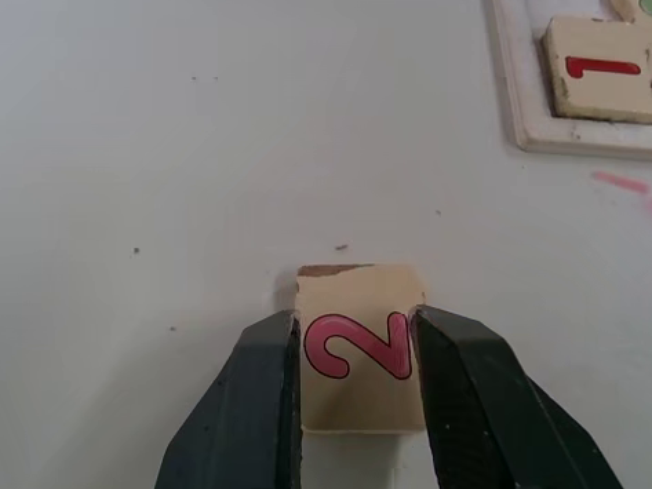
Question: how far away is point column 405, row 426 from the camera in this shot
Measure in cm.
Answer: 9.9 cm.

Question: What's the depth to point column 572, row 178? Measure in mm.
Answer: I'd say 142 mm.

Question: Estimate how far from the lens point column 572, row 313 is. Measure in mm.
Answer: That's 122 mm.

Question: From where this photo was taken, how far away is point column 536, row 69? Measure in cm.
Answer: Close to 15.8 cm.

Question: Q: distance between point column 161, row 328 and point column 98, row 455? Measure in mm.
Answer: Roughly 27 mm.

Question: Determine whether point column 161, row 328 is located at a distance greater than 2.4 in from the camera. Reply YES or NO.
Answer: YES

